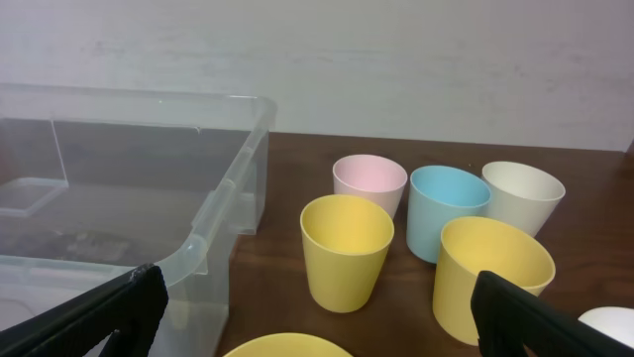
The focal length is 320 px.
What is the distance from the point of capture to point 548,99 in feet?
1.770

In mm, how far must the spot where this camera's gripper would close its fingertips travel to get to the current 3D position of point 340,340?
191

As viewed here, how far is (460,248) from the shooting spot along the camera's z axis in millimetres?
275

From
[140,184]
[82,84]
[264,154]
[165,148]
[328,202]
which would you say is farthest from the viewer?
[82,84]

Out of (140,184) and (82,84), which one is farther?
(82,84)

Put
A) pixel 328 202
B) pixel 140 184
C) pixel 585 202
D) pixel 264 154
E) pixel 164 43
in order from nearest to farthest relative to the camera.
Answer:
1. pixel 328 202
2. pixel 264 154
3. pixel 140 184
4. pixel 585 202
5. pixel 164 43

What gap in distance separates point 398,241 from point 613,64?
1.568 ft

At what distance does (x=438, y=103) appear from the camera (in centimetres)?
55.8

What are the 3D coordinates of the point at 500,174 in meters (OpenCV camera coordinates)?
(0.210, -0.003, 0.359)

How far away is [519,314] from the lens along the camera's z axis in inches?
2.82

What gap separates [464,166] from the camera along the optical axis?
0.519m

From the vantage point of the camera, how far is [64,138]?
38.6 cm

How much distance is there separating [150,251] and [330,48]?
384 mm

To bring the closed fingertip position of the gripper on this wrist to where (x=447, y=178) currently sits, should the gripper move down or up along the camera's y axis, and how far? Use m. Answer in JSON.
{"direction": "up", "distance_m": 0.034}

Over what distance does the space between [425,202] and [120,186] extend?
14.68 inches

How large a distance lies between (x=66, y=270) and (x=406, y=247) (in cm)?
30.0

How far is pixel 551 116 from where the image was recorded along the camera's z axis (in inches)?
21.77

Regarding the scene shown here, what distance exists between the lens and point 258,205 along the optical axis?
0.373 m

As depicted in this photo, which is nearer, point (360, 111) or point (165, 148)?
point (165, 148)

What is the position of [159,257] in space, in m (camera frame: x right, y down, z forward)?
(-0.152, 0.079, 0.315)

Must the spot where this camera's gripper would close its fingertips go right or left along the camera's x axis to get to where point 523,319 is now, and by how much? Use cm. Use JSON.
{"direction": "right", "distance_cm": 4.6}

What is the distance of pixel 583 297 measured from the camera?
29.9 cm

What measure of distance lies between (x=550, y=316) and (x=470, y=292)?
0.587 feet

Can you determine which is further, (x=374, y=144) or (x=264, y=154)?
(x=374, y=144)

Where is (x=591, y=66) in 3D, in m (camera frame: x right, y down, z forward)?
(0.444, -0.176, 0.509)

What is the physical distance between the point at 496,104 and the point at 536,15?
14.0 centimetres

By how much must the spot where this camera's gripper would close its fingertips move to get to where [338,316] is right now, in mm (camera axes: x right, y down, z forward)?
(21, 86, 182)
